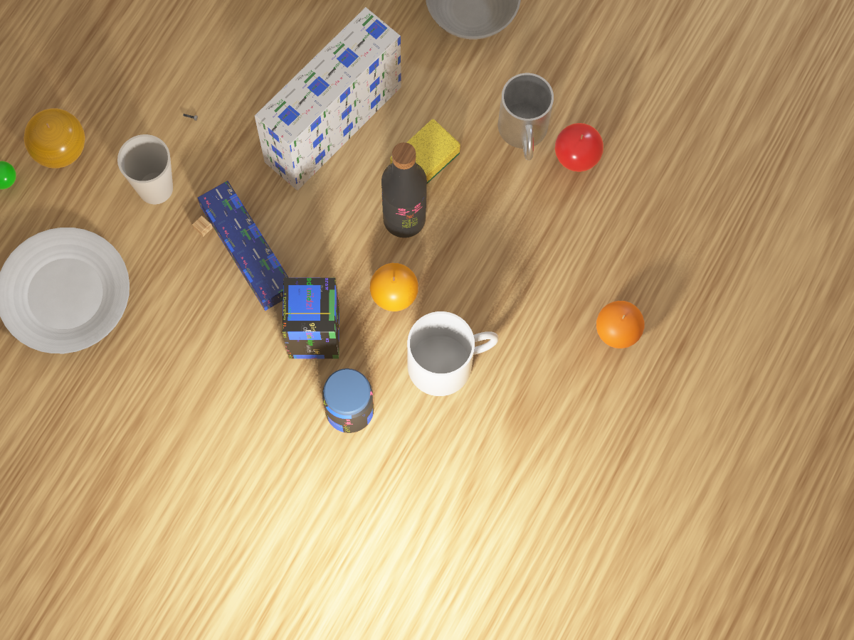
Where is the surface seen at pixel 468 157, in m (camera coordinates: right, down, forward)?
(0.059, -0.230, 2.324)

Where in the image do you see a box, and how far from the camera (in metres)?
[330, 99], 2.171 metres

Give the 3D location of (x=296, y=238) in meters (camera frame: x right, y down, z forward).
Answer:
(-0.182, -0.113, 2.286)

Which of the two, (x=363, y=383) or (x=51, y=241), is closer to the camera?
(x=363, y=383)

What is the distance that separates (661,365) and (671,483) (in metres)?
0.164

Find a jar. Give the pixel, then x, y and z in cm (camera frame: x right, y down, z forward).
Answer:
(348,400), at (-10.1, 10.4, 210.9)

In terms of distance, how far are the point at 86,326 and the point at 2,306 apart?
11.6 centimetres

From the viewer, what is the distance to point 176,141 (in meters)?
2.327

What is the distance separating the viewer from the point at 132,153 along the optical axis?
7.339ft

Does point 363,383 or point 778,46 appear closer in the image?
point 363,383

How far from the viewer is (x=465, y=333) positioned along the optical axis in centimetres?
217.3

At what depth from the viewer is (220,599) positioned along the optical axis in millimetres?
2138

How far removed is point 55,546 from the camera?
215.6cm

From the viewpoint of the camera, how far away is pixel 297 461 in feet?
7.195

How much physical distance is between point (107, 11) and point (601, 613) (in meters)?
1.110

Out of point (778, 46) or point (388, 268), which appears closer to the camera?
point (388, 268)

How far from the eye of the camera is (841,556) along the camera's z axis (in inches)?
85.19

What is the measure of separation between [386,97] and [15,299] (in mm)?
588

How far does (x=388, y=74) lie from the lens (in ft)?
7.455
